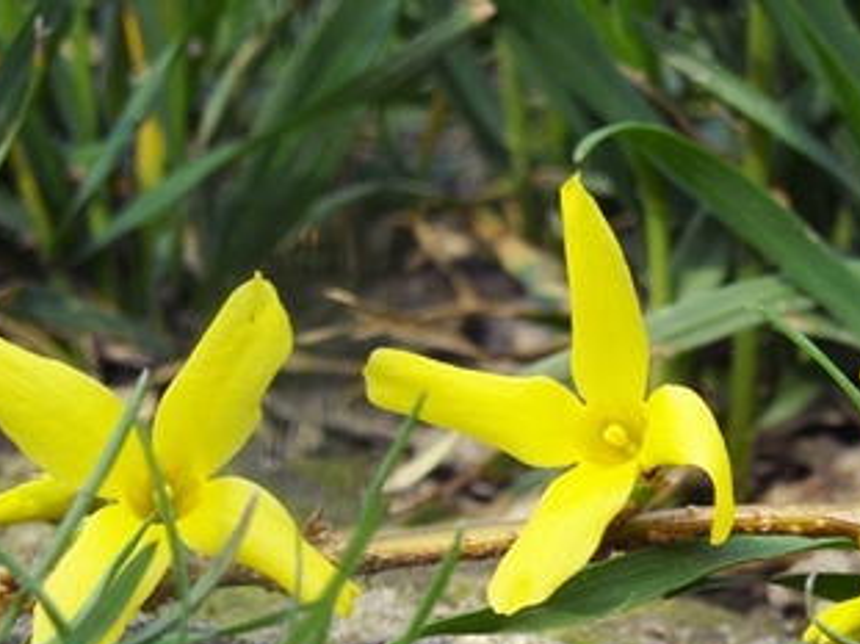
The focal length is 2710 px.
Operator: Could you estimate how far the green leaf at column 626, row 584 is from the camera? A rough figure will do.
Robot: 21 cm.
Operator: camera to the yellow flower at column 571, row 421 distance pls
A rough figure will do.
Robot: 21 cm.
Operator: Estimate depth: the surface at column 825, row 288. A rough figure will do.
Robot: 27 cm.
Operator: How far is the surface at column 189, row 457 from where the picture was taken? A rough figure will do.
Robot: 21 cm.
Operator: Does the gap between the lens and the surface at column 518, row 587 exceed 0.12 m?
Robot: Yes.
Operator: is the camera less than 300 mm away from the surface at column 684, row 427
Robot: Yes.
